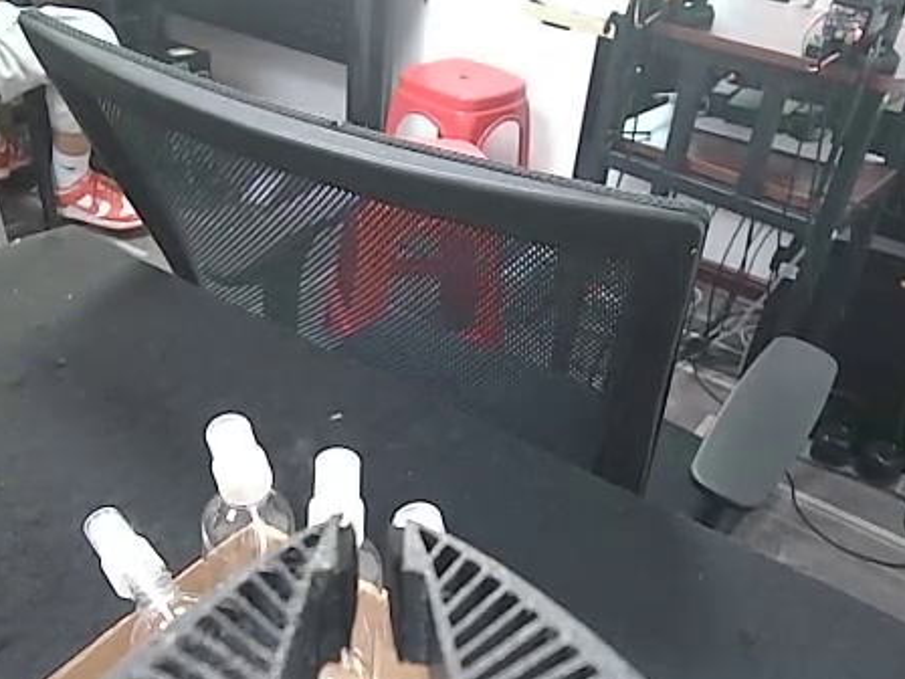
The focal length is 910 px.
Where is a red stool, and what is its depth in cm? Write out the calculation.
Pixel: (469, 98)
Opposite edges: (396, 89), (528, 120)
Size in pixels = sqrt((528 - 396)^2 + (120 - 89)^2) = 136 px
Physical size ≈ 28.2 cm
Depth = focal length * physical size / size in pixels = 910 * 28.2 / 136 = 188.7 cm
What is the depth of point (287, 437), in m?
0.553
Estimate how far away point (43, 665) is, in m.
0.423
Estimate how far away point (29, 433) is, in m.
0.547
